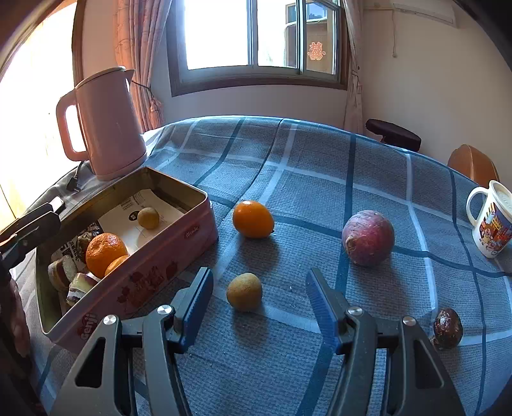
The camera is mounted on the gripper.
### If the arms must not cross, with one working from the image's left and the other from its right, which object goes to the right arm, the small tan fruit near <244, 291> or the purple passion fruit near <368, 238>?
the purple passion fruit

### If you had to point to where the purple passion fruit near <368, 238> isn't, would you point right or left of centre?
left

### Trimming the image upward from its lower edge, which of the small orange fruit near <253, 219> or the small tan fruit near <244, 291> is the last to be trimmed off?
the small orange fruit

